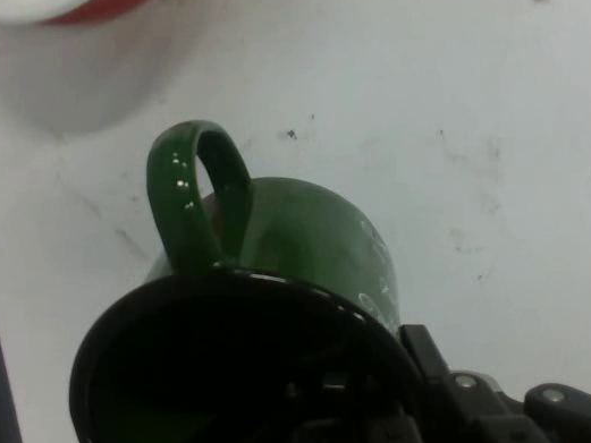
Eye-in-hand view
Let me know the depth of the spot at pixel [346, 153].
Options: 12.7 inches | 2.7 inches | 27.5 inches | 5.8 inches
12.7 inches
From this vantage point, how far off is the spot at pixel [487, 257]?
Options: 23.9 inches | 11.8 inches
11.8 inches
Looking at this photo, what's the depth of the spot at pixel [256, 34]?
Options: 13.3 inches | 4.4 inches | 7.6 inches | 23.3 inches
13.3 inches
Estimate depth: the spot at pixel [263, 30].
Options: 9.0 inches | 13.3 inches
13.3 inches
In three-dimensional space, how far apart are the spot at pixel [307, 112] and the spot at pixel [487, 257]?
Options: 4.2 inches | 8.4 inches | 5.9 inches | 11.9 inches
4.2 inches
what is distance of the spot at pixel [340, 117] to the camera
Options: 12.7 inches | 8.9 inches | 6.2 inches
12.7 inches
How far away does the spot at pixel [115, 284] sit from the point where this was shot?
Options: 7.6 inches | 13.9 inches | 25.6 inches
13.9 inches
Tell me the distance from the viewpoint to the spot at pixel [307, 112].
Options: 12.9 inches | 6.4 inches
12.9 inches
